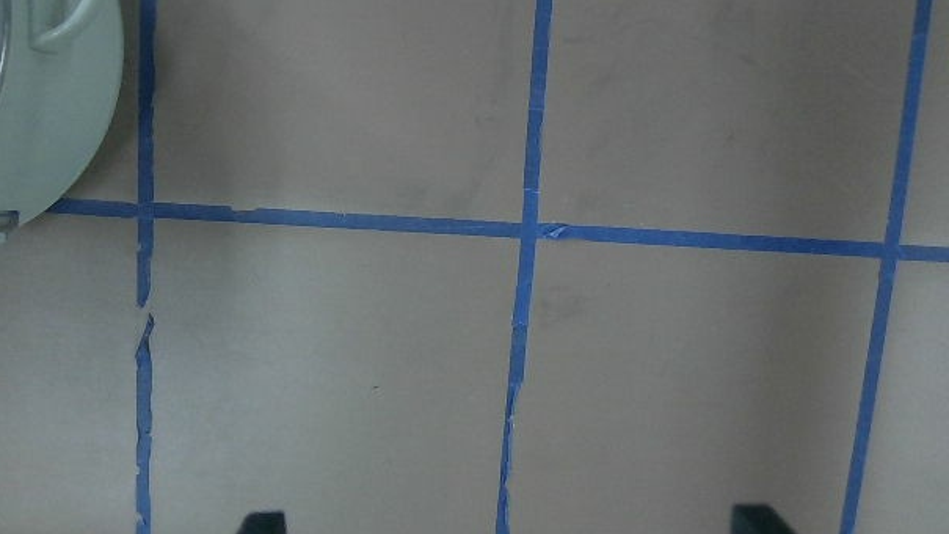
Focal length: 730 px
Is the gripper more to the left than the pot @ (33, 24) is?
No.
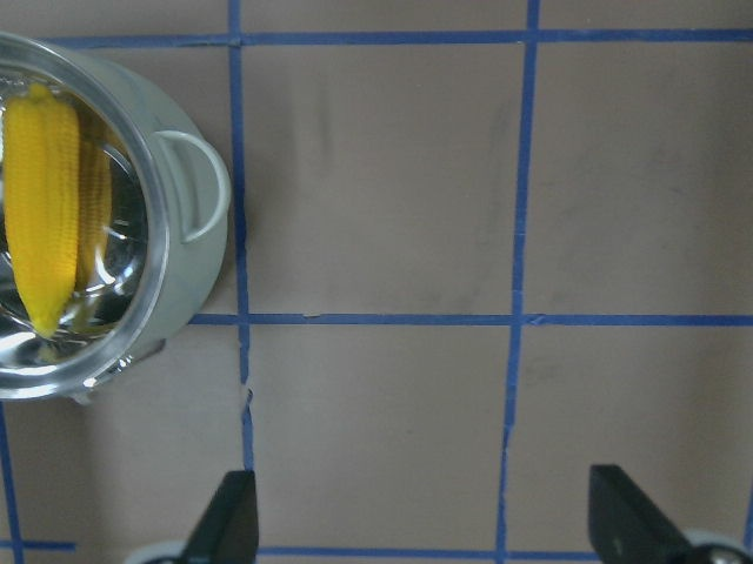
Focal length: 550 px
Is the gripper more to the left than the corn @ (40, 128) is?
No.
